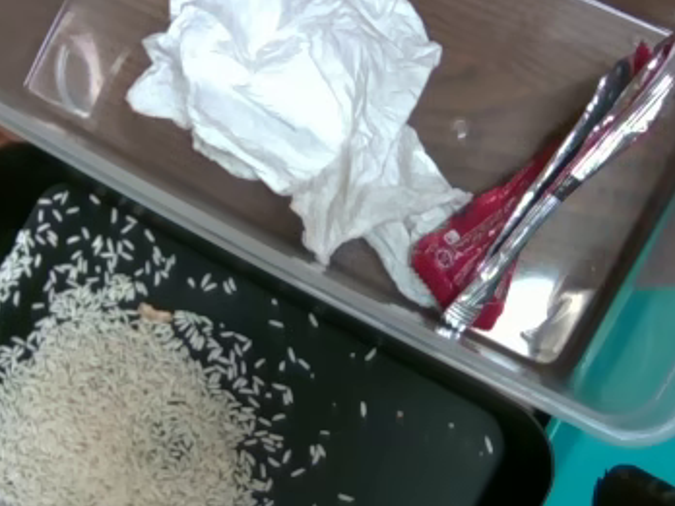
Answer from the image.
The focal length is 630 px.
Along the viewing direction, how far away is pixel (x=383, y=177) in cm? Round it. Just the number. 25
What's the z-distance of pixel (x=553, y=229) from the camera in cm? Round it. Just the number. 29
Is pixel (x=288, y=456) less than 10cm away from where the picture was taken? no
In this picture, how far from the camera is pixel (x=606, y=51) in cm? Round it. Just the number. 29
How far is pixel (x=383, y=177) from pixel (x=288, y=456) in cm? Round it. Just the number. 13
